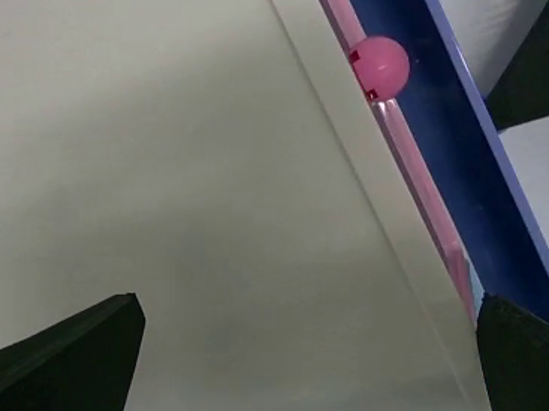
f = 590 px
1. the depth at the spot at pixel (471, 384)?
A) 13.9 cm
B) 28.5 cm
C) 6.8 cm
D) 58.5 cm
A)
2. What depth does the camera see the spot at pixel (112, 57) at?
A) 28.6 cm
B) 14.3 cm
B)
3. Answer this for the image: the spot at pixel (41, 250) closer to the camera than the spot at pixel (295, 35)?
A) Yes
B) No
B)
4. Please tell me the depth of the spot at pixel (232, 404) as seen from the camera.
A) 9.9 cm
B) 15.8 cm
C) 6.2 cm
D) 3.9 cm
B)
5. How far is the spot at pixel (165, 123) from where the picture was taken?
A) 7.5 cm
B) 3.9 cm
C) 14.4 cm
C)
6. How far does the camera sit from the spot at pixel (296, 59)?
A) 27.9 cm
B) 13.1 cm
B)
